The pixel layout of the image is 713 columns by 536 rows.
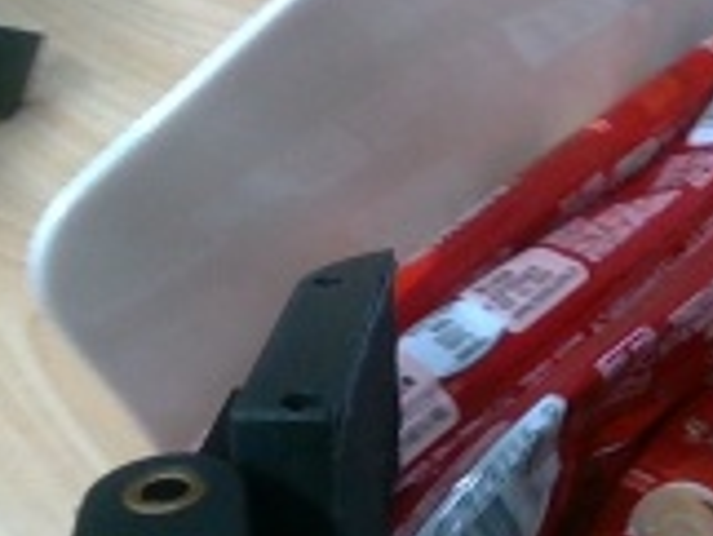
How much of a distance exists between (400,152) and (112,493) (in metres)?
0.07

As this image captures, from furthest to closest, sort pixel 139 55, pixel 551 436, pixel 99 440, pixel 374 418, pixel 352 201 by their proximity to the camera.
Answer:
pixel 139 55 → pixel 99 440 → pixel 352 201 → pixel 551 436 → pixel 374 418

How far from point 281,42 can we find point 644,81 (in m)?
0.09

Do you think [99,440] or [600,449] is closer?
[600,449]

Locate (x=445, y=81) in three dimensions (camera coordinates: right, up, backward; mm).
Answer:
(12, 25, -131)

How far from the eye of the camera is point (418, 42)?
0.12m

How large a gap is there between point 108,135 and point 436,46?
161 mm

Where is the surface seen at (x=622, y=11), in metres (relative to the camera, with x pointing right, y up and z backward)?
(0.044, 0.042, -0.156)

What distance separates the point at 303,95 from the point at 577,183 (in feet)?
0.17

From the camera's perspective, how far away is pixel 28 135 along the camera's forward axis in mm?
273

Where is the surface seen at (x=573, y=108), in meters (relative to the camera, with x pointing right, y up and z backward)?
(0.037, 0.027, -0.161)

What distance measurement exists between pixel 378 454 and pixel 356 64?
51 mm

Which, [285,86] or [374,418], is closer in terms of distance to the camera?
[374,418]

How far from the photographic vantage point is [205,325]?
12.0cm

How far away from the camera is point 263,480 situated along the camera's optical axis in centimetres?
7.0

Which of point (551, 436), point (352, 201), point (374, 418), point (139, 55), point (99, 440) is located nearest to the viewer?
point (374, 418)

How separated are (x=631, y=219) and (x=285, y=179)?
0.06m

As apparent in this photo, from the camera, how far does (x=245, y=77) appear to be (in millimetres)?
105

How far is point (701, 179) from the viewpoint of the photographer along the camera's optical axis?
0.478 feet

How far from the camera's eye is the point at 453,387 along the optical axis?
121mm

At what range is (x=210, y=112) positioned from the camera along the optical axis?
0.339 ft

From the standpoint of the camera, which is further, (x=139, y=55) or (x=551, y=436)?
(x=139, y=55)

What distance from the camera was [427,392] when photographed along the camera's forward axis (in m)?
0.12
